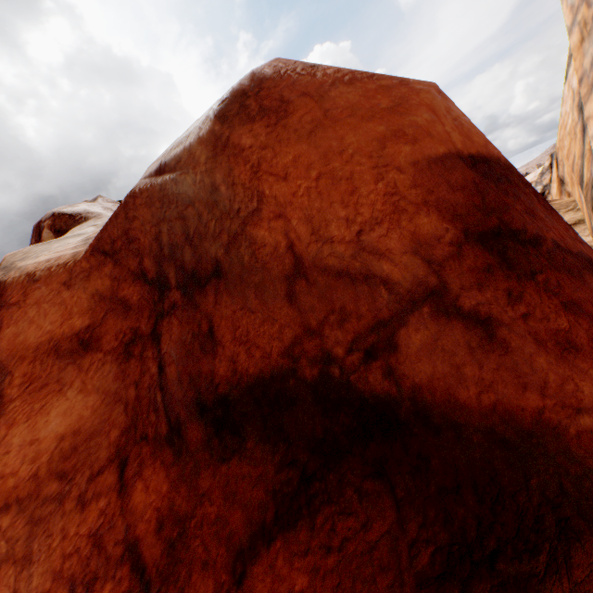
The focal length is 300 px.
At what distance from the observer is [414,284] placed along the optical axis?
152 cm

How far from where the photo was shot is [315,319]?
1.82 meters

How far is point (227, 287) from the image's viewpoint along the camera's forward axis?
2.19 m

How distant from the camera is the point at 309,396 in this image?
5.84 ft

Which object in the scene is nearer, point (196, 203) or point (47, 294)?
point (196, 203)

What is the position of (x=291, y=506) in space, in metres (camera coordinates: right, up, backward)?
(-0.03, -1.20, -1.69)

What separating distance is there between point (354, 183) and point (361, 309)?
2.38 feet

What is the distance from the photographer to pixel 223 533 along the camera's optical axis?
185cm

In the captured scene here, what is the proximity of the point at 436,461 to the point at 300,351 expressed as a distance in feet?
2.95

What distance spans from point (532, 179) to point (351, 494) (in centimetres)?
5023

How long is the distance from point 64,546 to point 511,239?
4.05 m

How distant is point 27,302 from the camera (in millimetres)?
3723

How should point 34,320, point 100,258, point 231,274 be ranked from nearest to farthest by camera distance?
point 231,274 < point 100,258 < point 34,320

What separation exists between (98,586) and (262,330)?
2316 millimetres

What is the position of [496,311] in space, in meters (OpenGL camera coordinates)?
(0.90, -0.07, -1.34)

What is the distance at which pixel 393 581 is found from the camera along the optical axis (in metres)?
1.38

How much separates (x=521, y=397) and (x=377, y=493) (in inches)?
32.5

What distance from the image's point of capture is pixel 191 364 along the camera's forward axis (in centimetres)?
230

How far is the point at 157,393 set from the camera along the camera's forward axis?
8.27ft

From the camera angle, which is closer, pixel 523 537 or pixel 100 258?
pixel 523 537

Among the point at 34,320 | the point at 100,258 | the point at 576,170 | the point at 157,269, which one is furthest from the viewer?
the point at 576,170

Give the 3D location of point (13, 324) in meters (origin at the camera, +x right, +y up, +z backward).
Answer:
(-3.51, -0.35, -3.68)
